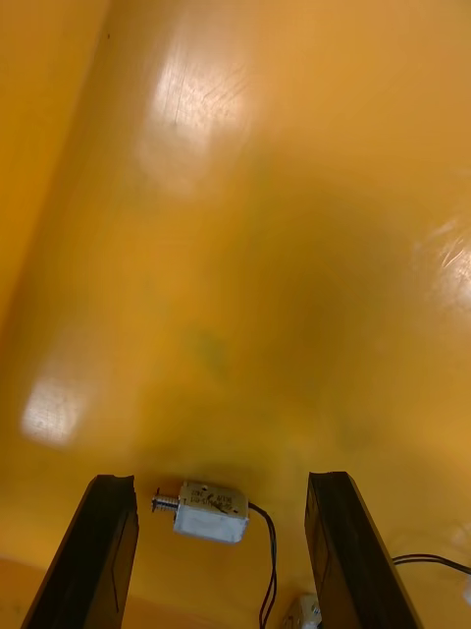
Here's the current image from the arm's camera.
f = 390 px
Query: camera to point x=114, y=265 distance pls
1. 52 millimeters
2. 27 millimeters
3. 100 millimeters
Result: 3. 100 millimeters
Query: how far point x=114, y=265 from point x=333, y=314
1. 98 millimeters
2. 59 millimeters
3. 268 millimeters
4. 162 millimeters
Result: 2. 59 millimeters
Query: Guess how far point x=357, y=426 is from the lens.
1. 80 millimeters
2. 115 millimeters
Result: 2. 115 millimeters
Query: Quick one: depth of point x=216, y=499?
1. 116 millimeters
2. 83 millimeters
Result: 1. 116 millimeters
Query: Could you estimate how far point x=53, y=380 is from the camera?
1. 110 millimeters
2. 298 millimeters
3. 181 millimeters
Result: 1. 110 millimeters
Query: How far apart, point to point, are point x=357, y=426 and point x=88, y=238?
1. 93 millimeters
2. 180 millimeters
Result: 1. 93 millimeters
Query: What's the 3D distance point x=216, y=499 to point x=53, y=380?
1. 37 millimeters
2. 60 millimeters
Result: 2. 60 millimeters
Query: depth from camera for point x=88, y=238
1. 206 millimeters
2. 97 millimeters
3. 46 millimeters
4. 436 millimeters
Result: 2. 97 millimeters
